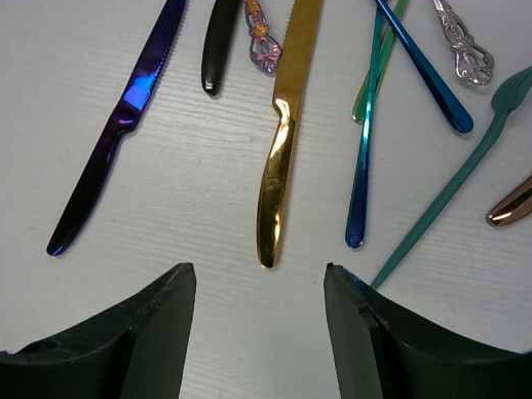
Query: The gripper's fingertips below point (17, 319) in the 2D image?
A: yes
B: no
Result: B
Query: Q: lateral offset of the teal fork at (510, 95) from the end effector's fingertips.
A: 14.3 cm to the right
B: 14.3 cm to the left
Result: A
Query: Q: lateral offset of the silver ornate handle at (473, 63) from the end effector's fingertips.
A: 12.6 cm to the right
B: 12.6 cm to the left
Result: A
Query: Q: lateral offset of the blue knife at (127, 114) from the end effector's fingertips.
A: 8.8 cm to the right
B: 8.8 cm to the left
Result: B
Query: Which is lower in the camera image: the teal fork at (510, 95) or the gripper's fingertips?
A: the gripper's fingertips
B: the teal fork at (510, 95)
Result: A
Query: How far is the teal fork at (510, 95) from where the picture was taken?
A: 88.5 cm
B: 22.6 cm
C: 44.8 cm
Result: B
